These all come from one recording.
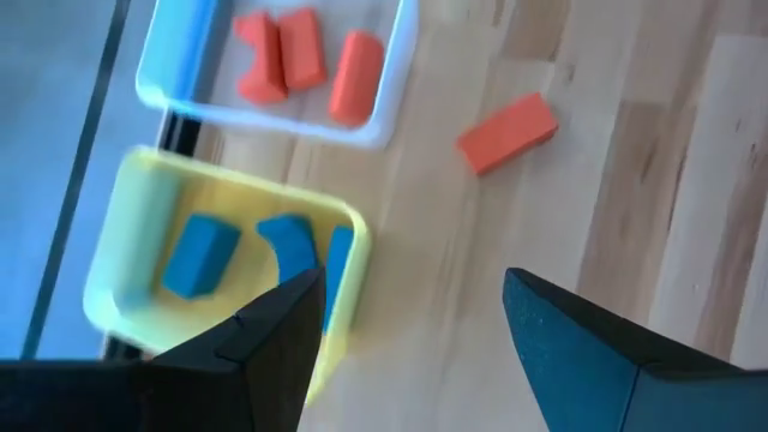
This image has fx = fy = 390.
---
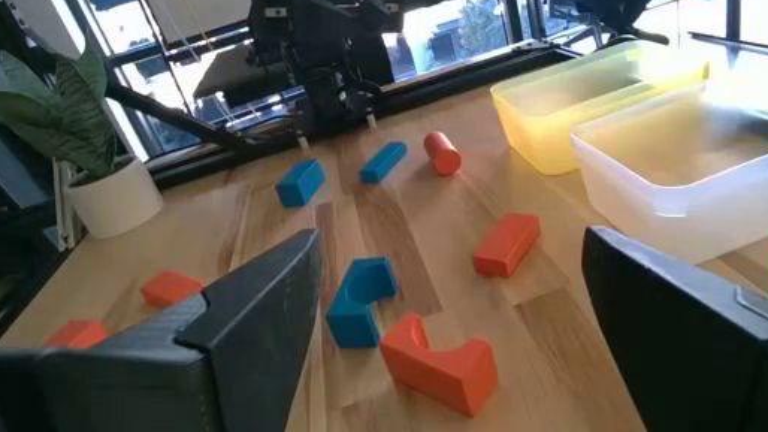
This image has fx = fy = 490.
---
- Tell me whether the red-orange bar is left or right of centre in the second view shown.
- Right
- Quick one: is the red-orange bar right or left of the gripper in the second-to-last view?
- Right
